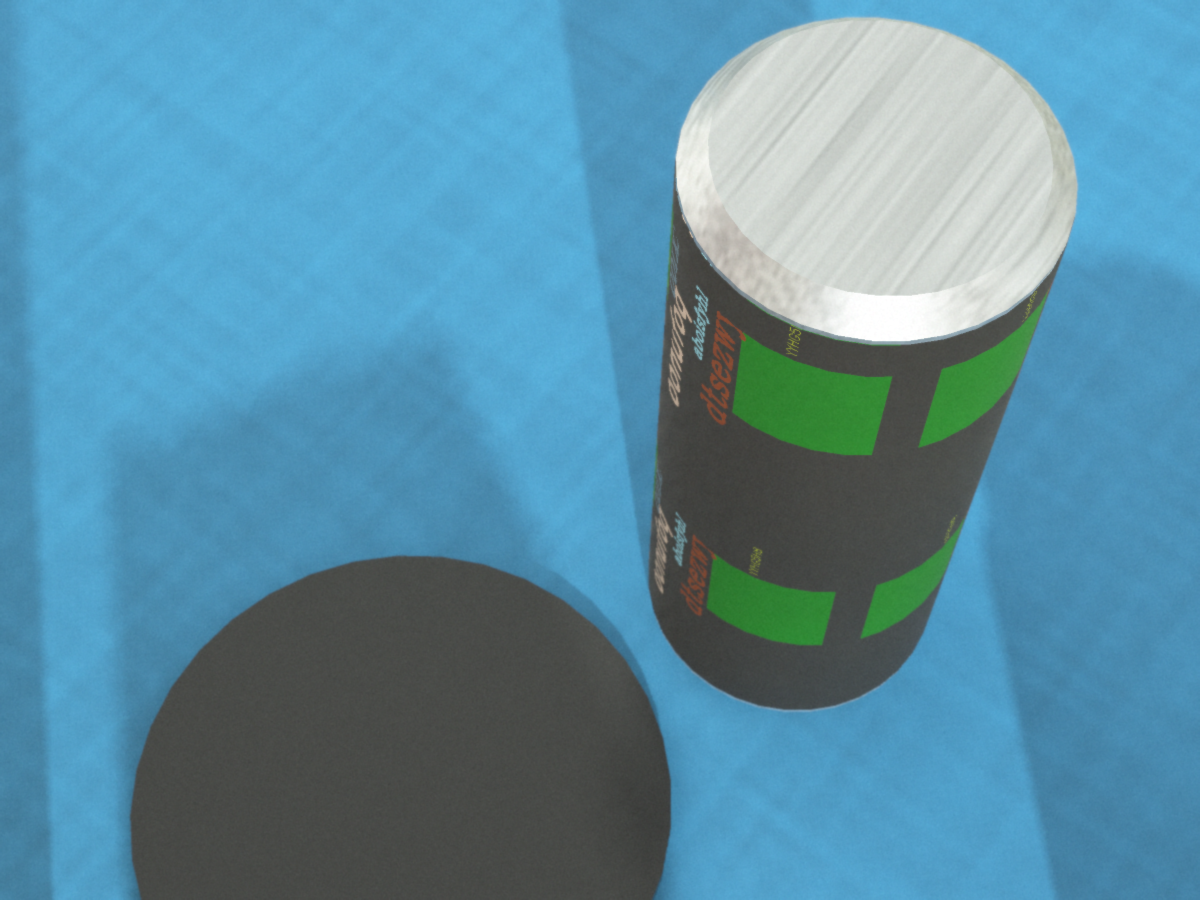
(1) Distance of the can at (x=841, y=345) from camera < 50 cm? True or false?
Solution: True.
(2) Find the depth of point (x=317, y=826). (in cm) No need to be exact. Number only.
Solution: 35
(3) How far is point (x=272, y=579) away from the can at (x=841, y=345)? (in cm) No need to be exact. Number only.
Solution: 16
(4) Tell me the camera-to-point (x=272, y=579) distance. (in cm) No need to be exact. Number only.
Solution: 38
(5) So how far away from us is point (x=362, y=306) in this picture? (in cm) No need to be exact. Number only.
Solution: 41
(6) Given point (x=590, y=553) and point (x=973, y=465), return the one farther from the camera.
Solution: point (x=590, y=553)
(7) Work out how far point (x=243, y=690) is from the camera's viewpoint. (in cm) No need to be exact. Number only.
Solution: 36
